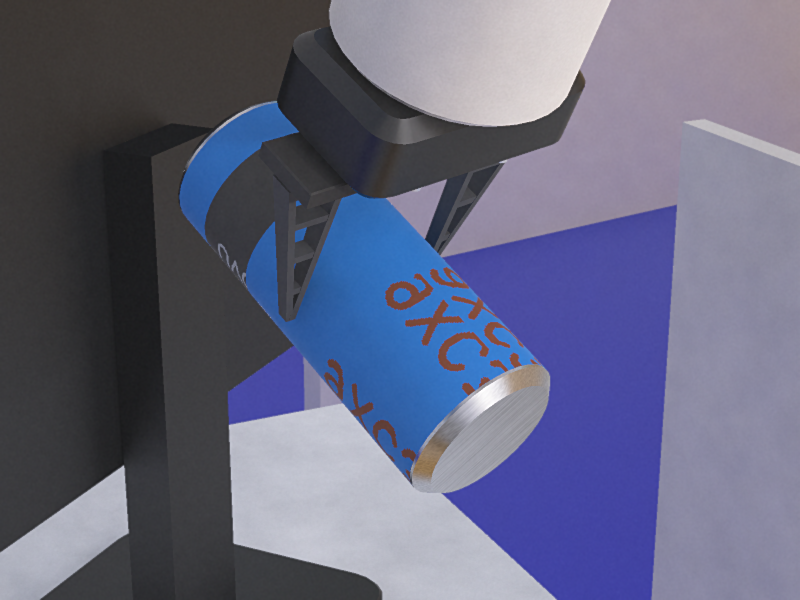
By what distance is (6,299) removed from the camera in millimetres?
654

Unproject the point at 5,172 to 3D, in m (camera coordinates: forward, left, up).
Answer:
(0.641, 0.160, 0.052)

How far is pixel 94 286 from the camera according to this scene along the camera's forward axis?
0.71 metres

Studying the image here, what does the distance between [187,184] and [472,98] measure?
0.447 ft

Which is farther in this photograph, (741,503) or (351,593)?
(741,503)

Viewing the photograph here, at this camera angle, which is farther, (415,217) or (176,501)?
(415,217)

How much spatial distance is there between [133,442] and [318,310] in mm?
293

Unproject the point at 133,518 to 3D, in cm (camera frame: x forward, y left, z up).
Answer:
(75.9, 12.8, -10.5)

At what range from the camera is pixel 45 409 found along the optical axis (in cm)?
69.0

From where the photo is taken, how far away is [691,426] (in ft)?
4.08

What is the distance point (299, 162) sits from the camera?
42.9 cm

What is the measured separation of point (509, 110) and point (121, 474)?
2.182 ft

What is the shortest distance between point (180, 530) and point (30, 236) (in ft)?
0.57

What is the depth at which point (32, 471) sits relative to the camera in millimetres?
688

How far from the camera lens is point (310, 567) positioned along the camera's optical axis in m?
0.89

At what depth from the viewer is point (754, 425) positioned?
1168 mm

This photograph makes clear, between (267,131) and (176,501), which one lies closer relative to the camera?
(267,131)
